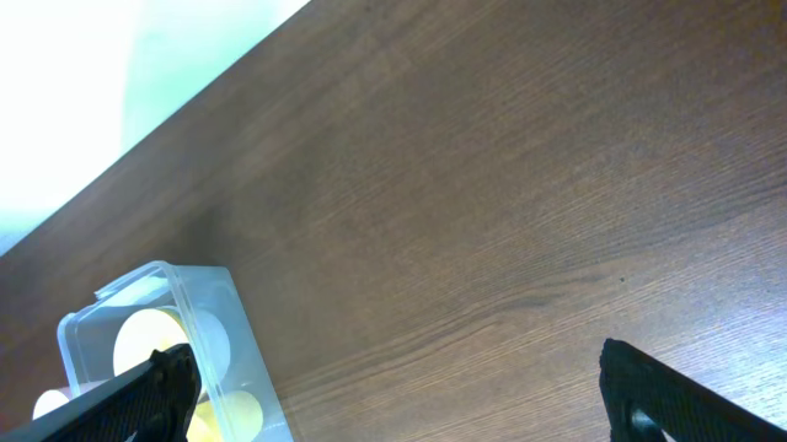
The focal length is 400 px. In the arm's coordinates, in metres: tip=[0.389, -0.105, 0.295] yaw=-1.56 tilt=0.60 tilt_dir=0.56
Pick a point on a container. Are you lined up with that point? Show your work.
Container: at (192, 290)
Going straight down, the gripper lands at: (498, 280)
Error right in the image ≈ -0.303 m
Error up in the image ≈ -0.016 m
Image right, in the arm's axes = (cos(yaw), sin(yaw)) = (cos(-1.56), sin(-1.56)) = (0.011, -1.000)
Image up, in the arm's axes = (-sin(yaw), cos(yaw)) = (1.000, 0.011)
Move = error right * image right + error up * image up = -0.303 * (0.011, -1.000) + (-0.016) * (1.000, 0.011) = (-0.019, 0.303) m
New position = tip + move = (0.389, -0.105) + (-0.019, 0.303) = (0.370, 0.198) m
Length of the move = sqrt((-0.019)^2 + 0.303^2) = 0.304 m
Lined up (within 0.02 m)? 0.304 >= 0.02, so no
